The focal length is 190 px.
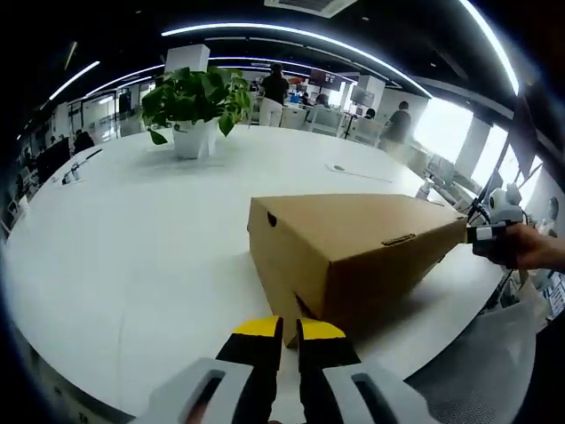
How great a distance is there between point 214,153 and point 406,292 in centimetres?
63.3

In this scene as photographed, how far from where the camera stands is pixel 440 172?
277.1 centimetres

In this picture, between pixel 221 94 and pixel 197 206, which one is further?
pixel 221 94

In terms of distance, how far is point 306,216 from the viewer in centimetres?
14.2

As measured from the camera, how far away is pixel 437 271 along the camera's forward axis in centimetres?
28.7

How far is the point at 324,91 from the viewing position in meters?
2.954

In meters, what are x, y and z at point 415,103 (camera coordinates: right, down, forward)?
(3.537, -3.104, 3.522)

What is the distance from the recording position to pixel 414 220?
0.484 feet

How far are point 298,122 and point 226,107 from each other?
2.583 meters

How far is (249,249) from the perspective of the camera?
273 mm

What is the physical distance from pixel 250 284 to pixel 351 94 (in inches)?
142.86

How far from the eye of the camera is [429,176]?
3119mm

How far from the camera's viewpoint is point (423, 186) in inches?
17.03

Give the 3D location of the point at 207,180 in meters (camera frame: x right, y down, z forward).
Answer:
(-0.181, -0.080, 0.423)

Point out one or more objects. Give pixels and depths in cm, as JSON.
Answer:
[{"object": "brown cardboard shoe box", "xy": [354, 252], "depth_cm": 9.2}, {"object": "potted plant", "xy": [194, 101], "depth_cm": 36.5}, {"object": "round white table", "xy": [131, 257], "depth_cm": 21.5}]

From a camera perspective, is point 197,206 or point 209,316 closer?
point 209,316

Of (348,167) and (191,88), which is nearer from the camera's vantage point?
(191,88)

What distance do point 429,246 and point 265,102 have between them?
2.773m
